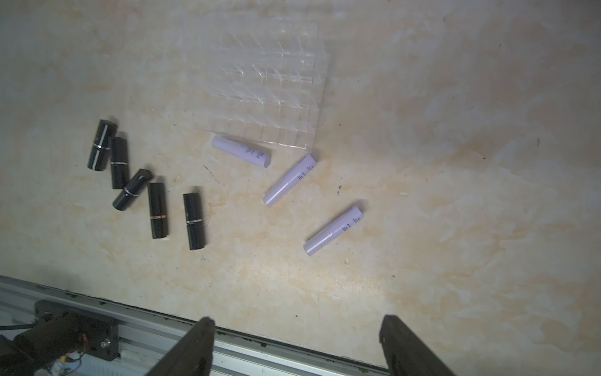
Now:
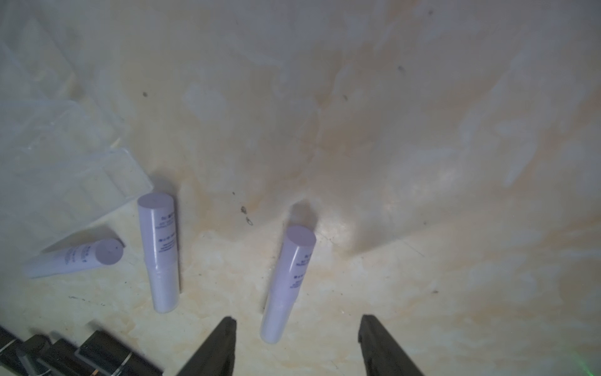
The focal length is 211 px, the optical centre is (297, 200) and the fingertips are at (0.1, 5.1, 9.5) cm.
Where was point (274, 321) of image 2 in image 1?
[308, 249]
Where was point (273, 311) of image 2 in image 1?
[312, 243]
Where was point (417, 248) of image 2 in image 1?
[397, 249]
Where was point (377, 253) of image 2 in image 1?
[380, 241]
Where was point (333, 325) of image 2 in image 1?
[335, 269]
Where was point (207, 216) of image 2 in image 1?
[322, 179]
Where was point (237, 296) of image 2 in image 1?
[301, 223]
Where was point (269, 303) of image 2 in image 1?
[314, 238]
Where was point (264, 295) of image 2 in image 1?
[315, 231]
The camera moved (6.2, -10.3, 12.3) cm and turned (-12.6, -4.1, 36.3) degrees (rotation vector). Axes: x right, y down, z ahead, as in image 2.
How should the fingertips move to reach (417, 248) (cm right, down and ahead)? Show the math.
Match in image 1: (397, 249)
Lens distortion: small
With the camera's turn undone = (397, 249) rotated by (12.6, 4.1, -36.3) degrees = (412, 130)
Parallax in y = 130 - 248 = -118 px
Pixels from centre = 130 - 200 = -70 px
Depth = (focal length · move down - pixels from centre · move ahead) / parallax = (211 · (-10.3) - (-70) · 12.3) / (-118) = (-2173.3 - (-861)) / (-118) = -1312.3 / (-118) = 11.1 cm
Right of the camera ≈ 6.3 cm
Down from the camera ≈ 2.3 cm
Offset = (right, down, depth) - fingertips = (6.3, 2.3, 11.1) - (0.1, 5.1, 9.5) = (6.2, -2.8, 1.6) cm
Between the fingers? no
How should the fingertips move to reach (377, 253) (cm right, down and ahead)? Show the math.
Match in image 1: (380, 241)
Lens distortion: small
With the camera's turn undone = (380, 241) rotated by (12.6, 4.1, -36.3) degrees = (392, 134)
Parallax in y = 134 - 253 = -119 px
Pixels from centre = 134 - 200 = -66 px
Depth = (focal length · move down - pixels from centre · move ahead) / parallax = (211 · (-10.3) - (-66) · 12.3) / (-119) = (-2173.3 - (-811.8)) / (-119) = -1361.5 / (-119) = 11.4 cm
Right of the camera ≈ 4.3 cm
Down from the camera ≈ 2.6 cm
Offset = (right, down, depth) - fingertips = (4.3, 2.6, 11.4) - (0.1, 5.1, 9.5) = (4.2, -2.5, 1.9) cm
Between the fingers? no
